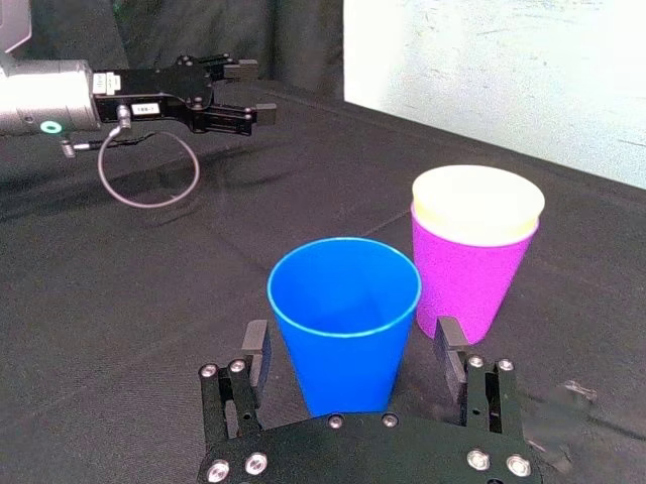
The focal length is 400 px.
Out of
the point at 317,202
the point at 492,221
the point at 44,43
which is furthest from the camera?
the point at 44,43

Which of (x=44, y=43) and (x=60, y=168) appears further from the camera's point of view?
(x=44, y=43)

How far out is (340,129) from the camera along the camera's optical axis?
0.563 meters

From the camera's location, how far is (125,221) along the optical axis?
1.239 feet

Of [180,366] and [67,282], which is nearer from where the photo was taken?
[180,366]

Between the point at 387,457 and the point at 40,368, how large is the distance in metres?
0.228

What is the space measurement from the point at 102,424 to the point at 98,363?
0.149 feet

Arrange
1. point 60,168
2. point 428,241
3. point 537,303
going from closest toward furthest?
point 428,241 → point 537,303 → point 60,168

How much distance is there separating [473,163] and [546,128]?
348 mm

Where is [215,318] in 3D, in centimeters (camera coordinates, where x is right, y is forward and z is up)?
(-7.5, 26.7, -4.7)

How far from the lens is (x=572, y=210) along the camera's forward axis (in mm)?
357

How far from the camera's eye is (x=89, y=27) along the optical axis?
63.8 cm

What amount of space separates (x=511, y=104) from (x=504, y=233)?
66.2 centimetres

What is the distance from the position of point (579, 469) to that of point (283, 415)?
5.51 inches

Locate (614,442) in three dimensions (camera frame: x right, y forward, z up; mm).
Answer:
(136, 187, -92)

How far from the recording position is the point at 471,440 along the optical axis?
0.115 meters

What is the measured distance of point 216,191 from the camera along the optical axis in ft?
1.378

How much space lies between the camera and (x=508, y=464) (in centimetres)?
10.9

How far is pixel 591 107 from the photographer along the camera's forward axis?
62.3cm

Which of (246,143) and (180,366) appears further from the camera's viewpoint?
(246,143)

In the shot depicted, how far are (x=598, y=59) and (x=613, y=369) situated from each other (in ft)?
1.873

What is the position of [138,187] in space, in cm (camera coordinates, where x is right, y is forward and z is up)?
(-20.6, 43.4, 6.7)

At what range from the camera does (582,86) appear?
622 millimetres
